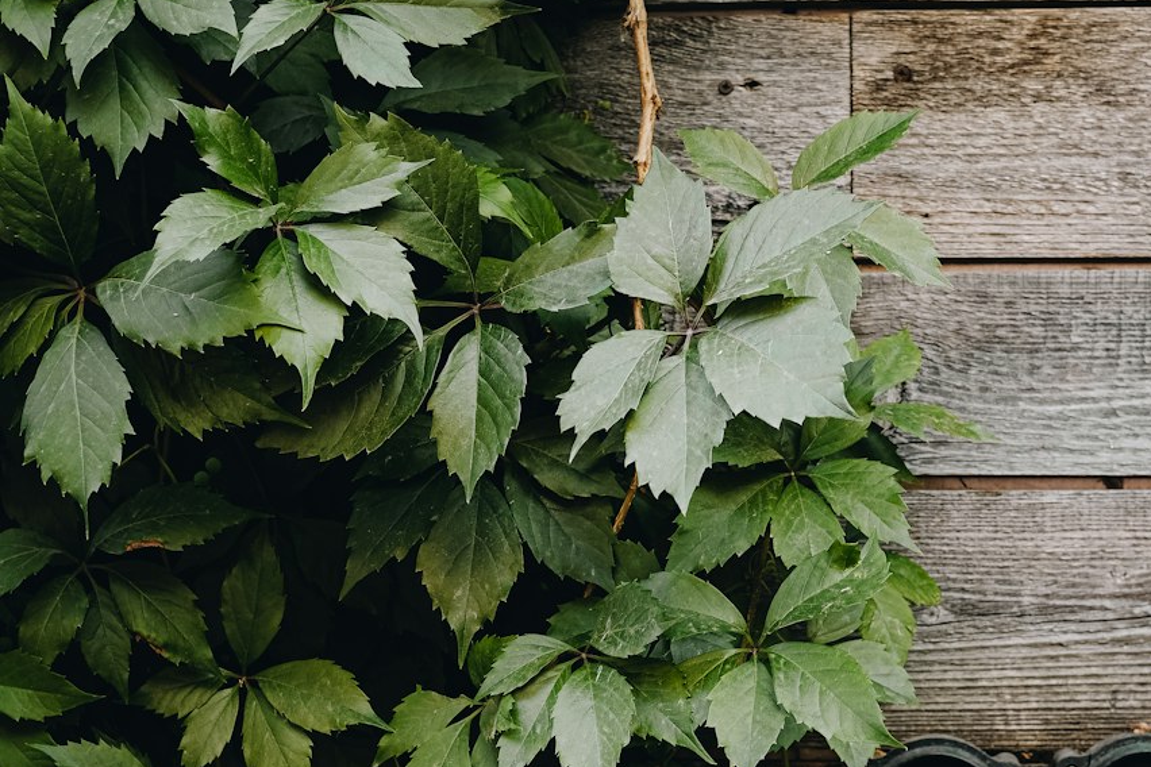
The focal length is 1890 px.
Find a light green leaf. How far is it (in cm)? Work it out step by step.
Position in the image: (77, 412)
Endpoints: (73, 497), (81, 319)
Apparent size = √((81 - 73)² + (497 - 319)²) = 178 px
Real size ≈ 9.1 cm
Distance from the camera = focal length × real size / apparent size = 1890 × 9.1 / 178 = 96.6 cm
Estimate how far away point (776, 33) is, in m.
1.143
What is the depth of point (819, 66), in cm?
114.1
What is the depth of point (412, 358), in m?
0.986
